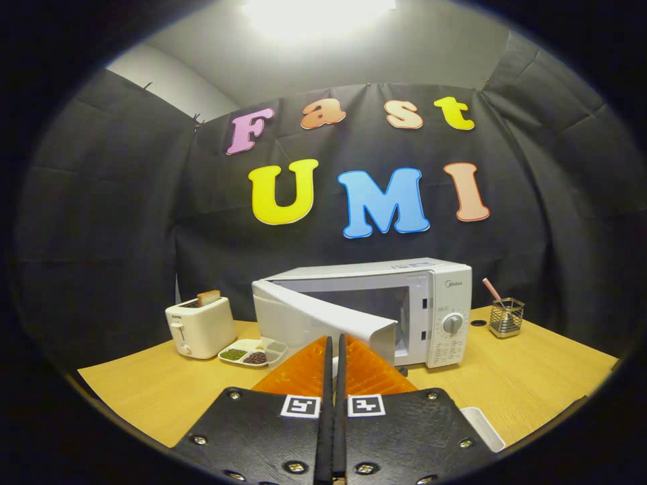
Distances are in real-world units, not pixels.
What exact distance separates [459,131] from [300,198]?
831mm

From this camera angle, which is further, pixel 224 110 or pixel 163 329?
pixel 224 110

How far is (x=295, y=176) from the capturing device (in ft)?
2.96

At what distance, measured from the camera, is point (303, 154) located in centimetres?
91.1

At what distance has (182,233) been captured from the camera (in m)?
0.98

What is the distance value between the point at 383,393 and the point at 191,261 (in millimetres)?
1115

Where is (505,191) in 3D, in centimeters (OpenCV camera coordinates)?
(74.2, -25.4, 65.6)

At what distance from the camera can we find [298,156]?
915 mm

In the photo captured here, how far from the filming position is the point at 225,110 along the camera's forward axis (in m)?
1.74

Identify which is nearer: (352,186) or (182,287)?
(352,186)

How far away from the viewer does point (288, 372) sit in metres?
0.09

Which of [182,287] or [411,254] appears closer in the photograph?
[411,254]

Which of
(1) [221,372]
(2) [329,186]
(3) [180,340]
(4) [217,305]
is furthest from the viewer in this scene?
(2) [329,186]

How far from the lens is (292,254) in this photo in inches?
34.31

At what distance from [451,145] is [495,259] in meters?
0.59

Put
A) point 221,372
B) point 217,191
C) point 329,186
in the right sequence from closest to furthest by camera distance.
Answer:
1. point 221,372
2. point 329,186
3. point 217,191

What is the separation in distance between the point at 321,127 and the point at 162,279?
112.3 centimetres

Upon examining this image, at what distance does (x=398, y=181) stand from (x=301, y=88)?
1.96 metres

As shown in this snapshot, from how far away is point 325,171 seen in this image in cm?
87.7

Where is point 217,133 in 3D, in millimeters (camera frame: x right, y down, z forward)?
(-631, -737, 1033)

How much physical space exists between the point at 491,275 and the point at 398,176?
582 mm

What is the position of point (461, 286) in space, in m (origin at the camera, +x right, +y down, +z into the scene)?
(0.238, 0.086, 0.320)

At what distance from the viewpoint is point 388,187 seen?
809 millimetres
